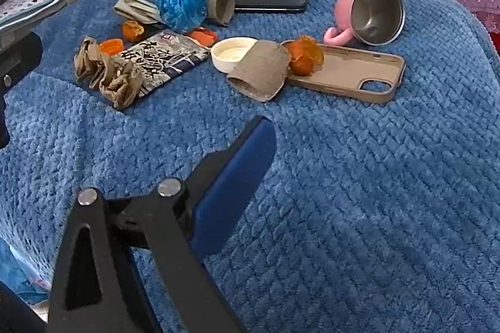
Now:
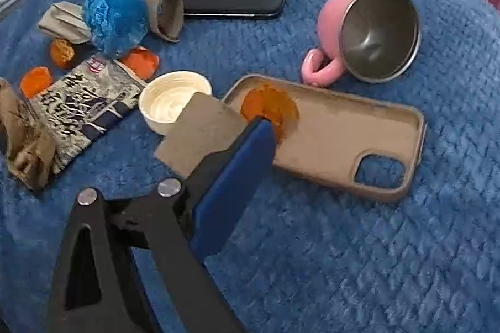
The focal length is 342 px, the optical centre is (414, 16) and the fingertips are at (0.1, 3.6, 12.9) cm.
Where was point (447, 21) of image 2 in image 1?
[426, 14]
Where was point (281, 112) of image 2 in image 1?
[312, 57]
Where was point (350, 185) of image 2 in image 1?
[355, 91]
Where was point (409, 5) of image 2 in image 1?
out of view
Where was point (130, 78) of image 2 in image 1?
[196, 44]
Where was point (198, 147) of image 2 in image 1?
[260, 69]
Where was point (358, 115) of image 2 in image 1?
[362, 61]
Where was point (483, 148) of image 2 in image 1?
[443, 79]
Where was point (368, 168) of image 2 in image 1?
[367, 87]
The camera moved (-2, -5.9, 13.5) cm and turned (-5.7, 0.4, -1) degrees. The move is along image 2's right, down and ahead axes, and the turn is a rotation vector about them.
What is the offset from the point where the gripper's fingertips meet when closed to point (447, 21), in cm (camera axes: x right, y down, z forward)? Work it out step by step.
In image 1: (426, 14)
Lens distortion: small
Corrected for the turn = (426, 14) rotated by (5.7, -0.4, 1) degrees = (424, -20)
Shift in y = -20 − 21 = -41 px
Pixels from centre = -20 − 16 = -36 px
Depth = (focal length × move down − pixels from centre × move ahead) / shift = (342 × (-5.9) − (-36) × 13.5) / (-41) = (-2017.8 − (-486)) / (-41) = -1531.8 / (-41) = 37.4 cm
Right of the camera = (x − centre x) × depth / focal length = (447 − 414) × 37.4 / 342 = 3.6 cm
Down from the camera = (y − centre y) × depth / focal length = (21 − 16) × 37.4 / 342 = 0.5 cm
From the fingertips = (right, down, depth) − fingertips = (3.6, 0.5, 37.4) − (0.1, 3.6, 12.9) = (3.5, -3.1, 24.5) cm
Is that point where the fingertips would close? no
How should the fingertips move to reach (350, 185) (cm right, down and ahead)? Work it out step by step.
In image 1: (355, 91)
Lens distortion: too large to triangulate
Depth by eye ≈ 17.5 cm
Right of the camera ≈ -3.7 cm
Down from the camera ≈ 9.6 cm
From the fingertips = (right, down, depth) − fingertips = (-3.7, 9.6, 17.5) − (0.1, 3.6, 12.9) = (-3.8, 6.0, 4.6) cm
Is that point where the fingertips would close? no
